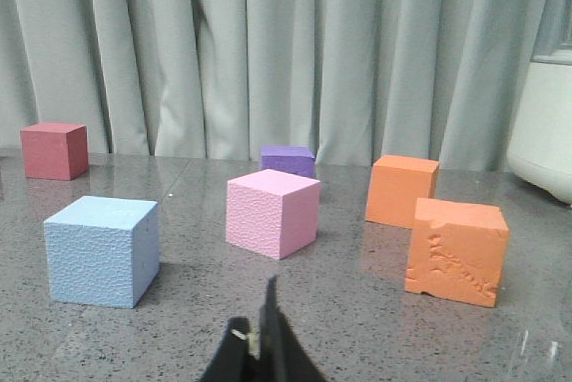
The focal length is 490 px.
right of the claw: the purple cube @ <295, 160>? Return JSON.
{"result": true}
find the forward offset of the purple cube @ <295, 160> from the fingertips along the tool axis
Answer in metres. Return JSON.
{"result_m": 0.437}
